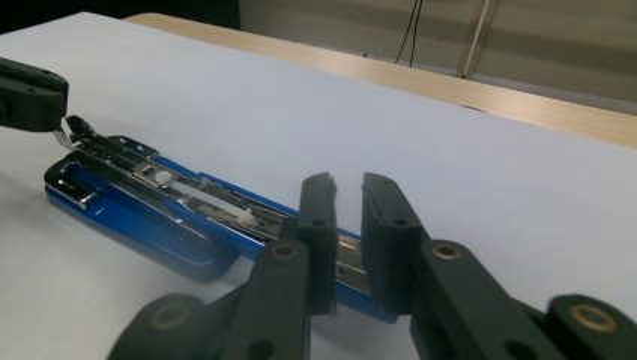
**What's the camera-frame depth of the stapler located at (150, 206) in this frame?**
About 164 millimetres.

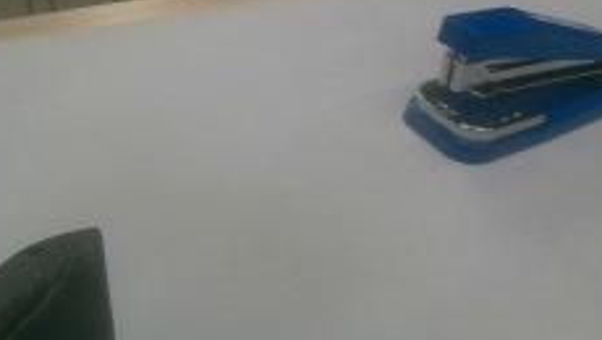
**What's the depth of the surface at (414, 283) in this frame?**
About 208 millimetres.

